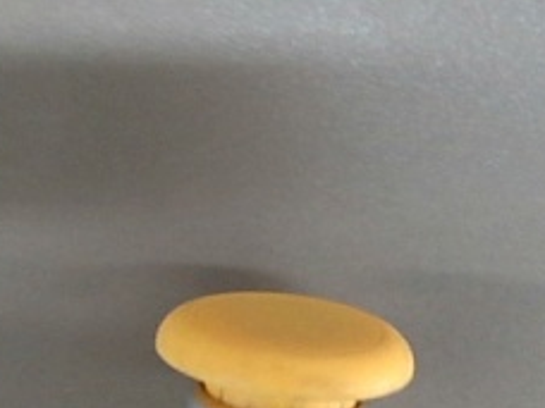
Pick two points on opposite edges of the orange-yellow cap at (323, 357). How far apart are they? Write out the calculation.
Actual span ≈ 3.9 cm
Edge pixels: (161, 357), (412, 357)
Span in the image = 412 - 161 = 251 px
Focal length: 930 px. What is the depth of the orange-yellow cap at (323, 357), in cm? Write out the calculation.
Depth = focal length × actual span / span in the image = 930 × 3.9 / 251 = 14.5 cm
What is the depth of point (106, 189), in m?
0.180
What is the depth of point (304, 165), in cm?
18.3
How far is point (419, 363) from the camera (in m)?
0.192
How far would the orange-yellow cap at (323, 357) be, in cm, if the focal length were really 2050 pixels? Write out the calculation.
Depth = focal length × actual span / span in the image = 2050 × 3.9 / 251 = 31.9 cm
